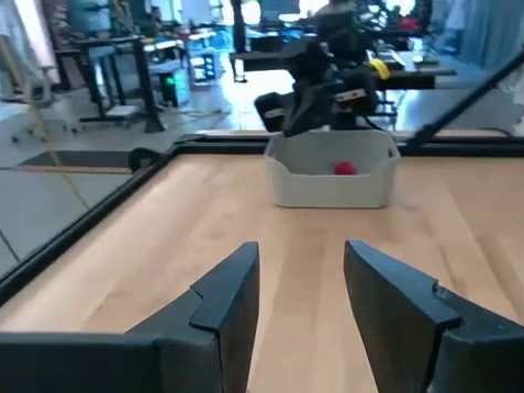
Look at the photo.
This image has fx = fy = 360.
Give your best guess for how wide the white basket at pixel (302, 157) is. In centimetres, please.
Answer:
Edge to edge, the white basket at pixel (302, 157) spans 17.9 cm.
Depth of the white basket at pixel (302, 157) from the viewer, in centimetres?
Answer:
The picture puts the white basket at pixel (302, 157) at a depth of 62.6 cm.
